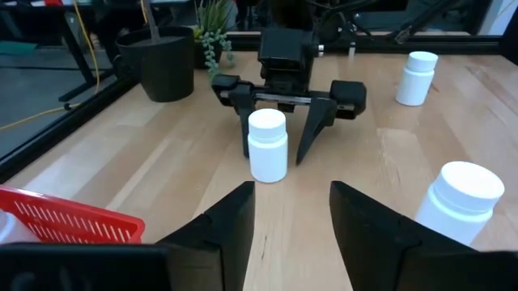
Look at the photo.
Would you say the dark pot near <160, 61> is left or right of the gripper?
Left
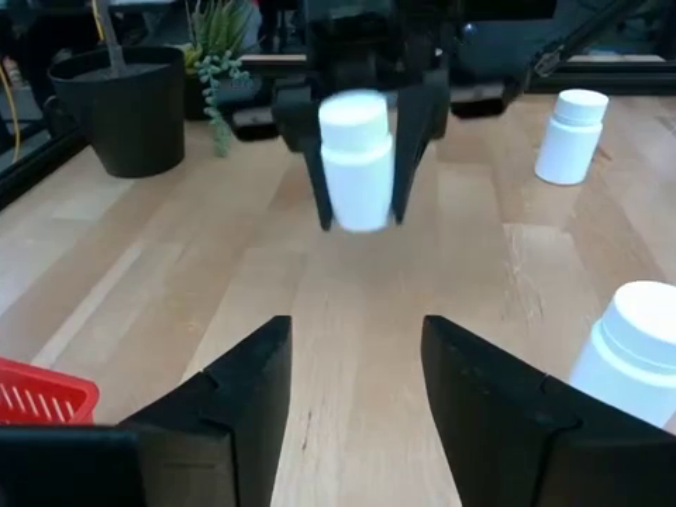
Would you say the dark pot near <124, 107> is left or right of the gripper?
Left
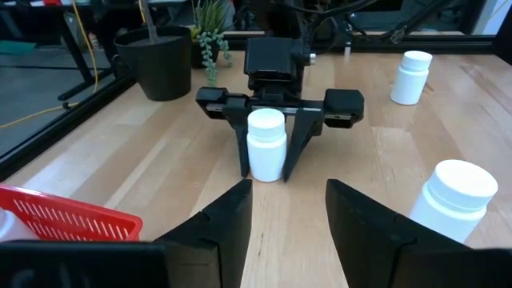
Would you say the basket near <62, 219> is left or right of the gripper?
Left
